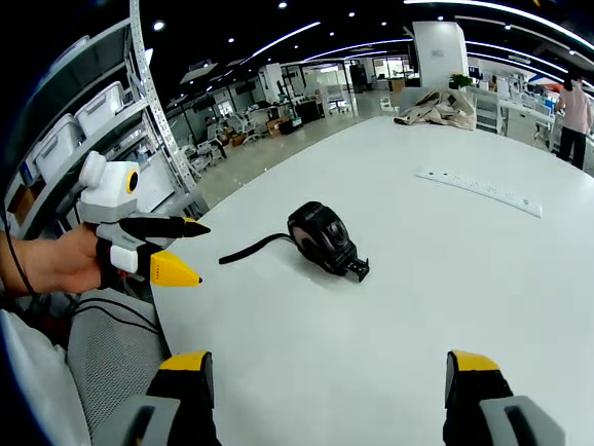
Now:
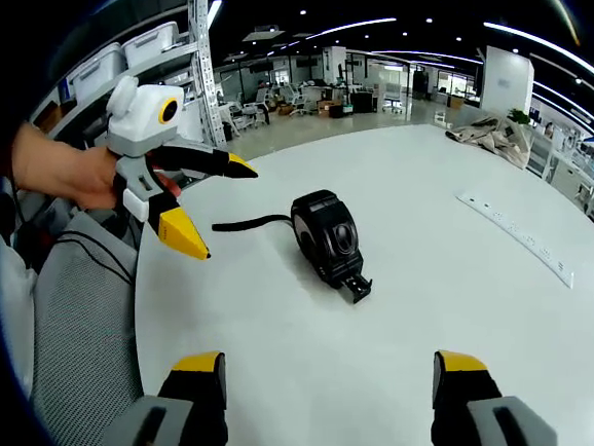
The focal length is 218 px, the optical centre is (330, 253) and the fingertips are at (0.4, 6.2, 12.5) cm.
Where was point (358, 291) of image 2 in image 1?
[360, 271]
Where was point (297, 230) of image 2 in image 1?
[297, 240]
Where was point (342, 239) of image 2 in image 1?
[337, 234]
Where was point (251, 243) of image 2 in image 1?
[259, 263]
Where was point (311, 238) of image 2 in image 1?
[313, 241]
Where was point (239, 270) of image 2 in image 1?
[258, 287]
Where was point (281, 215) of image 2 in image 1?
[276, 234]
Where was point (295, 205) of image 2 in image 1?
[291, 219]
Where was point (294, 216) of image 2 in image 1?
[292, 228]
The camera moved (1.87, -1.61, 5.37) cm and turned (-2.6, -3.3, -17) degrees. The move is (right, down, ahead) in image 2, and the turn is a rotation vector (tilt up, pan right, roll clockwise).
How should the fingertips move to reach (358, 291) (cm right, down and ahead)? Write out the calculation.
Same point in image 1: (360, 271)
Lens distortion: small
With the camera's turn undone = (360, 271) rotated by (2.6, 3.3, 17) degrees = (367, 271)
Parallax in y = 271 - 291 = -20 px
Pixels from centre = 271 - 253 = 18 px
Depth = (focal length * move down - pixels from centre * move ahead) / parallax = (218 * (-1.61) - 18 * 5.37) / (-20) = (-350.98 - 96.66) / (-20) = -447.64 / (-20) = 22.4 cm
Right of the camera = (x - centre x) * depth / focal length = (358 - 330) * 22.4 / 218 = 2.9 cm
Down from the camera = (y - centre y) * depth / focal length = (291 - 253) * 22.4 / 218 = 3.9 cm
From the fingertips = (right, down, depth) - fingertips = (2.9, 3.9, 22.4) - (0.4, 6.2, 12.5) = (2.5, -2.3, 9.9) cm
Between the fingers? no
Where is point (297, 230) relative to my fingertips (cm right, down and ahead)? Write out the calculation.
Same point in image 1: (297, 240)
Lens distortion: small
With the camera's turn undone = (297, 240) rotated by (2.6, 3.3, 17) degrees = (316, 223)
Parallax in x = 316 - 297 = 19 px
Pixels from centre = 316 - 330 = -14 px
Depth = (focal length * move right - pixels from centre * move ahead) / parallax = (218 * 1.87 - (-14) * 5.37) / 19 = (407.66 - (-75.18)) / 19 = 482.84 / 19 = 25.4 cm
Right of the camera = (x - centre x) * depth / focal length = (297 - 330) * 25.4 / 218 = -3.8 cm
Down from the camera = (y - centre y) * depth / focal length = (230 - 253) * 25.4 / 218 = -2.7 cm
From the fingertips = (right, down, depth) - fingertips = (-3.8, -2.7, 25.4) - (0.4, 6.2, 12.5) = (-4.2, -8.9, 12.9) cm
Between the fingers? no
